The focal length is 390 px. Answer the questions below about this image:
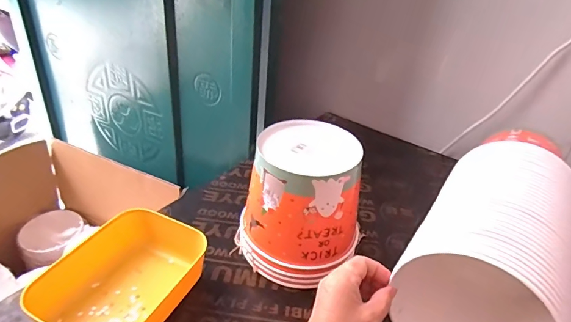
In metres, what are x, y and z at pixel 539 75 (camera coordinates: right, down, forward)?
(0.443, -0.149, 0.721)

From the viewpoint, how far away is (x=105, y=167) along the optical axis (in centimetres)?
122.2

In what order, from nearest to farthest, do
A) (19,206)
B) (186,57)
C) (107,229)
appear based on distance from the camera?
(107,229)
(186,57)
(19,206)

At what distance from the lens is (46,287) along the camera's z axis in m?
0.43

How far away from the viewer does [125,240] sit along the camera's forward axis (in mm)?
520

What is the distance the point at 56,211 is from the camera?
112.6 cm

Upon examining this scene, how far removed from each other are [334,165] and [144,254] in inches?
11.32

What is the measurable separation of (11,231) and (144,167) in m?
0.43

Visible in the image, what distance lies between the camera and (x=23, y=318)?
0.44 meters

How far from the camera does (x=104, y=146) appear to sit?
3.485ft

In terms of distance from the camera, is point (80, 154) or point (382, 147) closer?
point (382, 147)

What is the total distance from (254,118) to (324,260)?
355 millimetres

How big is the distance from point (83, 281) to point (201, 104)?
0.46 metres

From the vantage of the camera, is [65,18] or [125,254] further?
[65,18]

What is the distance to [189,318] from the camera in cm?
46.9

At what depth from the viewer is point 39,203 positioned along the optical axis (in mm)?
1100

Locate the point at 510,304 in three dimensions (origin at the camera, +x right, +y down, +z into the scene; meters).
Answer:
(0.266, 0.170, 0.485)

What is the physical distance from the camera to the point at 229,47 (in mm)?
709

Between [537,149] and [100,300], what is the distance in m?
0.60

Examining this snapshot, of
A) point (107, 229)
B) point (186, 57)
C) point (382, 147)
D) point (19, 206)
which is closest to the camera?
point (107, 229)

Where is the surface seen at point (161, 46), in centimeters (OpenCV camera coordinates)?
(-25.4, -23.3, 79.2)

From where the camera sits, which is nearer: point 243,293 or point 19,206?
point 243,293

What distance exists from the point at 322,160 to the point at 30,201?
96.4 cm
